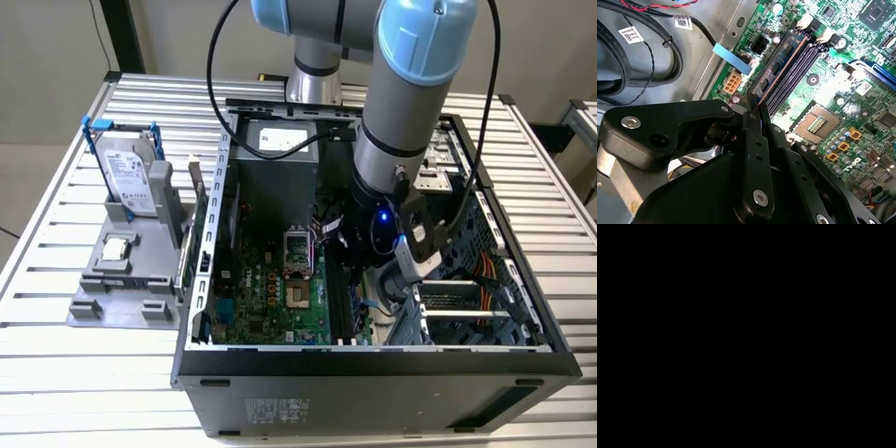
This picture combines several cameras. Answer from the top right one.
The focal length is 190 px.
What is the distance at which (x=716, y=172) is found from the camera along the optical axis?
0.075m

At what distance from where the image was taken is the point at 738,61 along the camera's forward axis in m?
0.155

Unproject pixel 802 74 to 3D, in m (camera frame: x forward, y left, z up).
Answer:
(0.176, -0.052, 0.035)

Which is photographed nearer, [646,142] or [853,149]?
[646,142]

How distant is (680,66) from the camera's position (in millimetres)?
183

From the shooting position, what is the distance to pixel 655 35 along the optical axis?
0.172 metres

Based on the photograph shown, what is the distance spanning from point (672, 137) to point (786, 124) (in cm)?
15.5

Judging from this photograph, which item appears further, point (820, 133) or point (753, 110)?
point (820, 133)

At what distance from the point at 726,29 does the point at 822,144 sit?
0.544 feet

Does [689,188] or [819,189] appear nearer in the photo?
[689,188]

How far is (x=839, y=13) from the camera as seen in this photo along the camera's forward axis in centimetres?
15.7

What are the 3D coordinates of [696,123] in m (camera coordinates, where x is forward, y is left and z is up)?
(0.094, 0.024, -0.006)

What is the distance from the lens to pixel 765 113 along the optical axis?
5.52 inches

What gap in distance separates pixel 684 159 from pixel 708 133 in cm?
14.1

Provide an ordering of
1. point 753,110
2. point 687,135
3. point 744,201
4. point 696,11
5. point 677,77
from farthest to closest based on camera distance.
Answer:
point 677,77, point 696,11, point 753,110, point 687,135, point 744,201

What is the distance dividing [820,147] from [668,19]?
8.22 inches

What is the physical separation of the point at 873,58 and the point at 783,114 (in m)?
0.099

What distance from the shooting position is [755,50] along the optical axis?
16.0 cm

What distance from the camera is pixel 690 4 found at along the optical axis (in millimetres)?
161

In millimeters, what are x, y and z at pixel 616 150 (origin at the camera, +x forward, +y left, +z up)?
(65, 45, -13)

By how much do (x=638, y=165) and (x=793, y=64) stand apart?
14.6 centimetres

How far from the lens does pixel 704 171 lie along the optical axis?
0.238 ft

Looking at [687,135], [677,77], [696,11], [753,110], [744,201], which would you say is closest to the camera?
[744,201]
